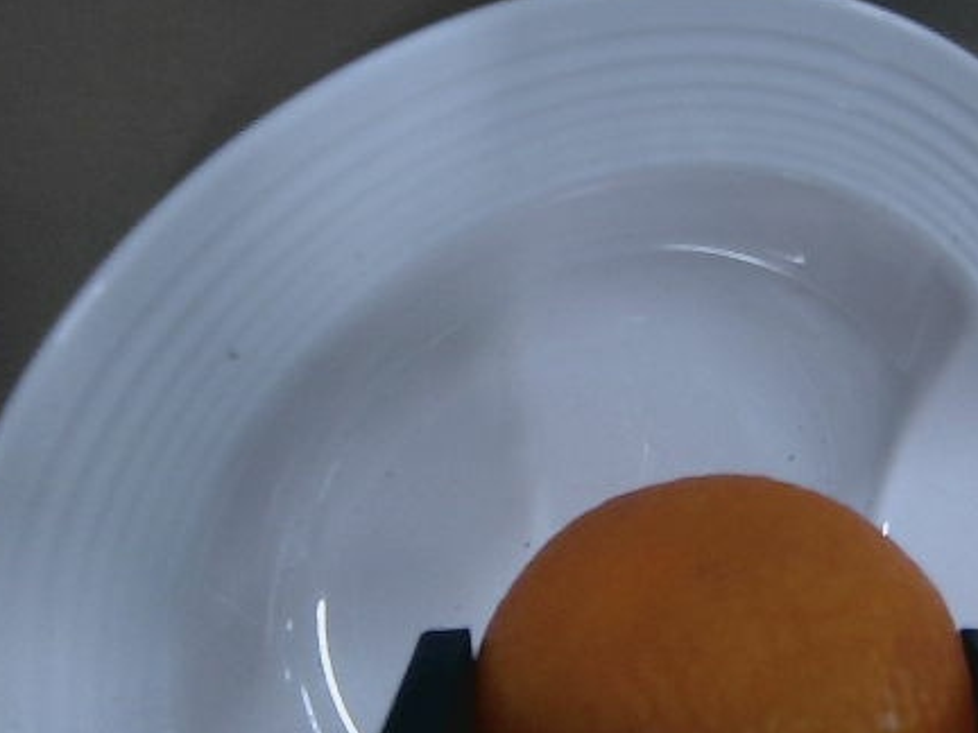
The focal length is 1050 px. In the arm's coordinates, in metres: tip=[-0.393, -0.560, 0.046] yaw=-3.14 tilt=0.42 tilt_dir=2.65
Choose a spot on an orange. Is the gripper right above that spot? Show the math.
Orange: pixel (718, 661)
Where the gripper would land: (601, 534)
Error right in the image ≈ -0.009 m (measured parallel to the ground, though from here the point appears right of the landing spot)
Error up in the image ≈ 0.019 m (measured parallel to the ground, though from here the point appears below the landing spot)
Image right, in the arm's axes = (cos(yaw), sin(yaw)) = (cos(-3.14), sin(-3.14)) = (-1.000, -0.002)
Image up, in the arm's axes = (-sin(yaw), cos(yaw)) = (0.002, -1.000)
Move = error right × image right + error up × image up = -0.009 × (-1.000, -0.002) + 0.019 × (0.002, -1.000) = (0.009, -0.019) m
Target = tip + move = (-0.393, -0.560) + (0.009, -0.019) = (-0.384, -0.579) m
Length of the move = √(0.009² + (-0.019)²) = 0.021 m
Lined up (within 0.02 m)? 0.021 ≥ 0.02, so no
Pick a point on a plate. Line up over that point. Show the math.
Plate: pixel (607, 236)
Where the gripper would land: (601, 534)
Error right in the image ≈ -0.001 m
Error up in the image ≈ 0.060 m
Image right, in the arm's axes = (cos(yaw), sin(yaw)) = (cos(-3.14), sin(-3.14)) = (-1.000, -0.002)
Image up, in the arm's axes = (-sin(yaw), cos(yaw)) = (0.002, -1.000)
Move = error right × image right + error up × image up = -0.001 × (-1.000, -0.002) + 0.060 × (0.002, -1.000) = (0.001, -0.060) m
Target = tip + move = (-0.393, -0.560) + (0.001, -0.060) = (-0.392, -0.620) m
Length of the move = √(0.001² + (-0.060)²) = 0.060 m
Lined up to begin with (within 0.02 m)? 0.060 ≥ 0.02, so no
